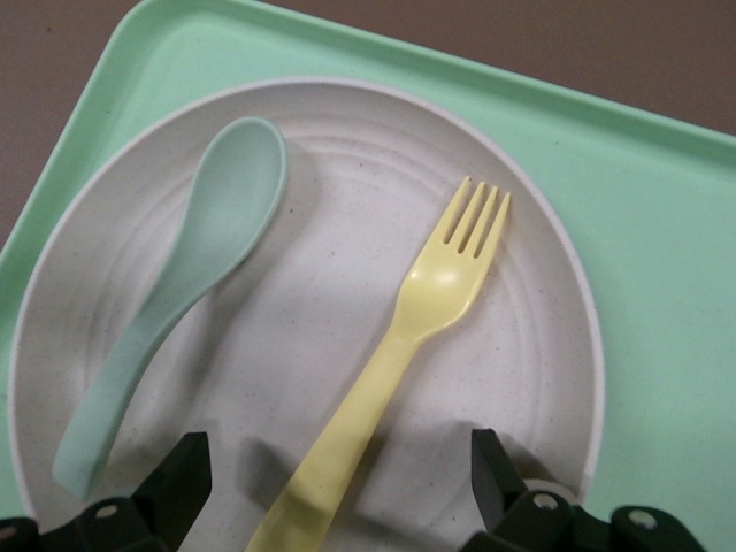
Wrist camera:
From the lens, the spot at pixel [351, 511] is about 154mm away.
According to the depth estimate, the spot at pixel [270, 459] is 164mm from the camera.
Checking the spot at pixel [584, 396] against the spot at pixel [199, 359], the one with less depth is the spot at pixel [584, 396].
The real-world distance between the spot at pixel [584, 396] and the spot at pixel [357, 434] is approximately 72mm.
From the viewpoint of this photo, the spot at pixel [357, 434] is 148mm away.
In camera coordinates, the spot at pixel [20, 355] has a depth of 156mm.
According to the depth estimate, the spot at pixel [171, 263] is 162mm from the camera.
